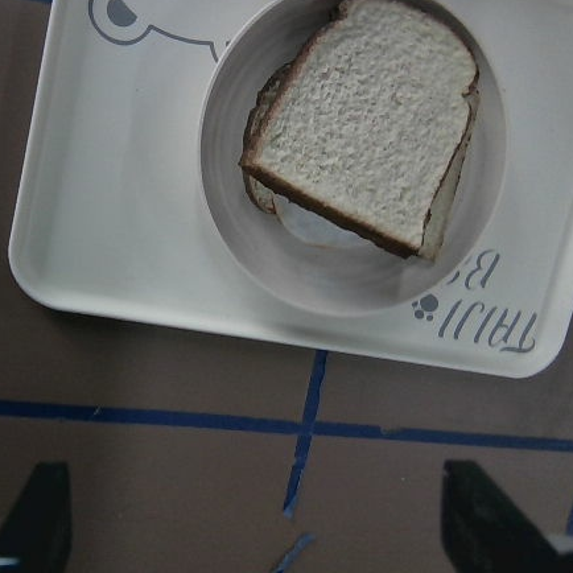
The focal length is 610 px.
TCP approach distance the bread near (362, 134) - 19 centimeters.
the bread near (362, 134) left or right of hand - Right.
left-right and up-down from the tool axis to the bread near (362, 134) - 8 centimeters to the right, 11 centimeters up.
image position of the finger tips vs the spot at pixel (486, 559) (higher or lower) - Higher.
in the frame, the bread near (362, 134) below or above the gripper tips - Above.
